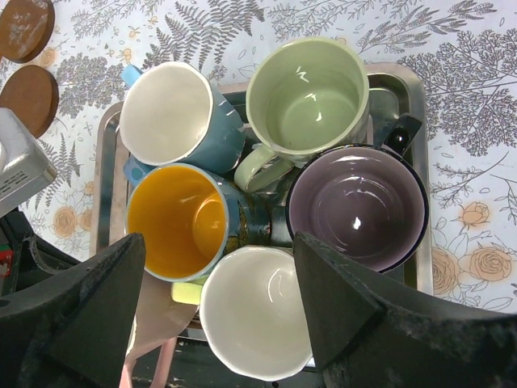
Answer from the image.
[request] Judging by the camera view, is the mauve mug at (356, 201) within 25 cm of the gripper's fingertips, straight-line?
[reply] Yes.
[request] Horizontally, is the pale green mug at (308, 86) to the left or right of the gripper in the frame?
[reply] right
[request] Which way does the pale green mug at (308, 86) have to go in the picture to reach the mauve mug at (356, 201)? Up or down?
[reply] down
